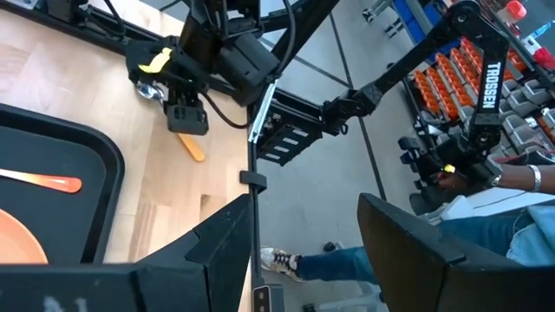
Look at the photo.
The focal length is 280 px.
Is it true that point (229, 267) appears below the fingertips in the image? Yes.
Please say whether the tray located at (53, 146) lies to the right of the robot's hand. no
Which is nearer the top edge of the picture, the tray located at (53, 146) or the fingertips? The tray located at (53, 146) is nearer the top of the picture than the fingertips.
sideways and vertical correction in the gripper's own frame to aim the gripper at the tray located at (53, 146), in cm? The gripper should go 32 centimetres left and 6 centimetres down.
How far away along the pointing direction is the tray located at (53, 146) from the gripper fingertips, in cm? Looks like 26 centimetres.
